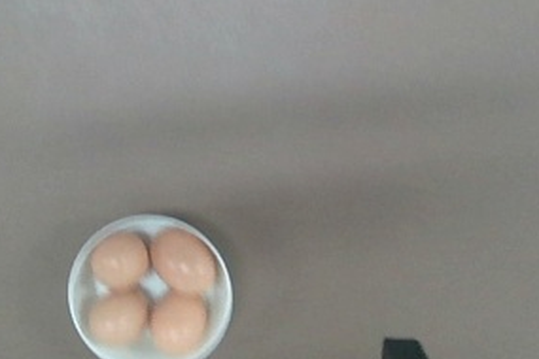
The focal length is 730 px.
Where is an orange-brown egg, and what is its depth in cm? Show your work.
Position in the image: (182, 314)
Edges: (179, 293), (179, 354)
Size in the image = 354 - 293 = 61 px
Real size ≈ 4.3 cm
Depth = focal length * real size / size in the image = 730 * 4.3 / 61 = 51.5 cm
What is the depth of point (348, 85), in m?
0.573
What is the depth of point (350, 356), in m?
0.593
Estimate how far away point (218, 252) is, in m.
0.583
